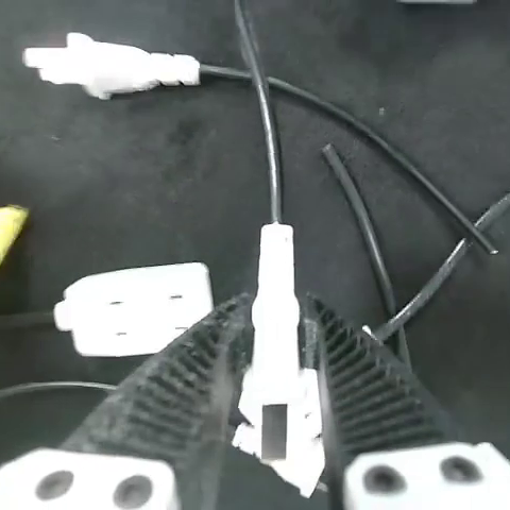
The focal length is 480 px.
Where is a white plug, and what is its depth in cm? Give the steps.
Location: (107, 69)
Edge pixels: (25, 52), (183, 84)
Size in pixels = sqrt((183 - 25)^2 + (84 - 52)^2) = 161 px
Actual size: about 5.5 cm
Distance = focal length * actual size / size in pixels = 480 * 5.5 / 161 = 16.4 cm
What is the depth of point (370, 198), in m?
0.181
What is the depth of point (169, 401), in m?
0.092
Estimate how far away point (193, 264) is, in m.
0.187
